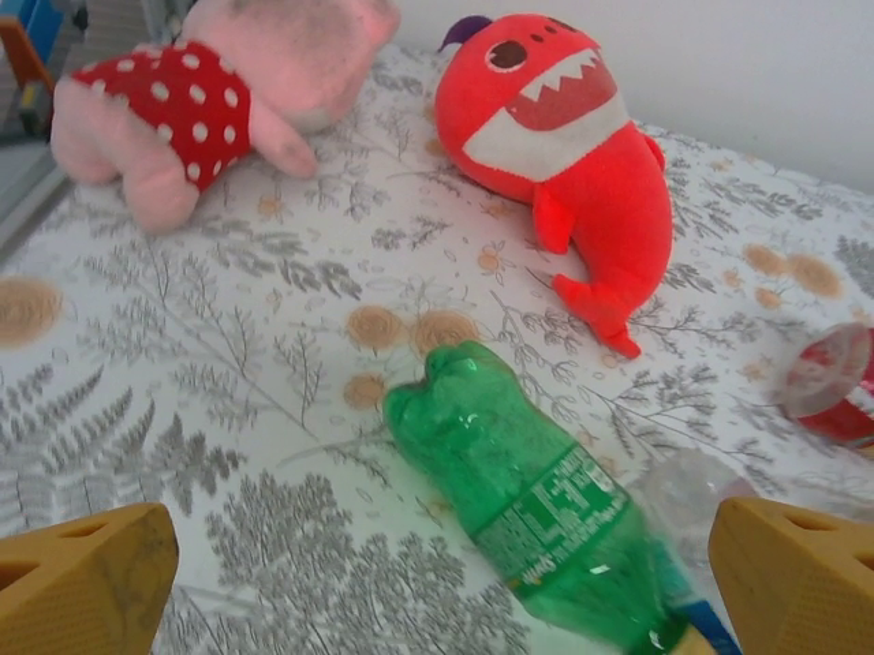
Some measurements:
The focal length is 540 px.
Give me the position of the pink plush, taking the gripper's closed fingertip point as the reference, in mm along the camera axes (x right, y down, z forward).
(-115, -167, 201)
